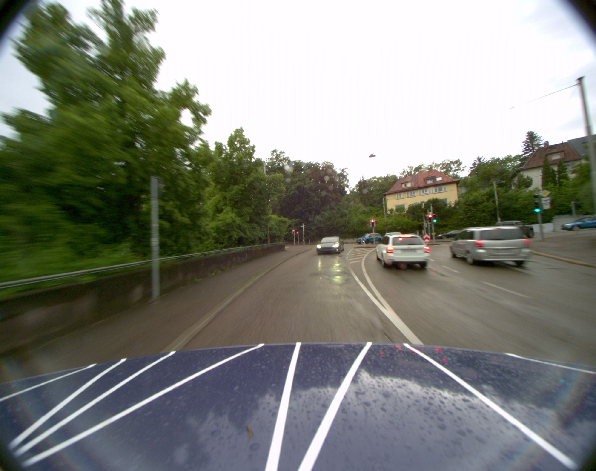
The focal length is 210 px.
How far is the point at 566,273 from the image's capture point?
7.78 meters

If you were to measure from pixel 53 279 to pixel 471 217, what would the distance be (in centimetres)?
4877

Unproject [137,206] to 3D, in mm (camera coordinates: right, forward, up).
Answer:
(-5413, 7004, 1036)

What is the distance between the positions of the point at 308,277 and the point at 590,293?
8057 millimetres

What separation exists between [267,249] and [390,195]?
46.2 meters

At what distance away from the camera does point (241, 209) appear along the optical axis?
15815 millimetres

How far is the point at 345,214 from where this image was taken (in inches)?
2080

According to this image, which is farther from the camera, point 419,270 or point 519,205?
point 519,205

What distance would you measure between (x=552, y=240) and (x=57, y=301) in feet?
99.9

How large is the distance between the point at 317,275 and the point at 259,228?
10.7 metres

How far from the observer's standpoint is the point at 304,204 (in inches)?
1973

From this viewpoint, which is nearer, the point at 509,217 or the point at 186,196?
the point at 186,196

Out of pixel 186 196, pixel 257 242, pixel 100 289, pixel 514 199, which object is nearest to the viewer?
pixel 100 289

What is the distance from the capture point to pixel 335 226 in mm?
46834

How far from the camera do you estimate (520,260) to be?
24.3 ft

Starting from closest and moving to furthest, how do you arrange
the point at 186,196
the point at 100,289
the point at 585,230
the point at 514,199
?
the point at 100,289 < the point at 186,196 < the point at 585,230 < the point at 514,199

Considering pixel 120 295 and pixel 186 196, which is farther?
pixel 186 196

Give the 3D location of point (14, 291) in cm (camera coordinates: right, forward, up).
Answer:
(-425, 313, -80)

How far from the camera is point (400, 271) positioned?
8.02 meters

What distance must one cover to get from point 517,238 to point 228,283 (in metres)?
10.8

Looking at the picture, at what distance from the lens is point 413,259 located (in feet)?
25.8

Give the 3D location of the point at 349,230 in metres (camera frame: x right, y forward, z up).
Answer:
(11.07, 45.98, 1.65)

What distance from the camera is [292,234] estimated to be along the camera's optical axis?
50572mm
